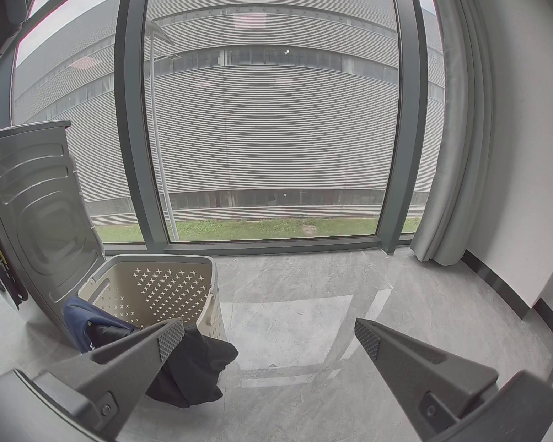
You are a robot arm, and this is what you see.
point 339,81 camera depth (cm) = 81.9
farther of point 203,236 and point 368,288 = point 203,236
range to point 146,264 (cm) = 48.6
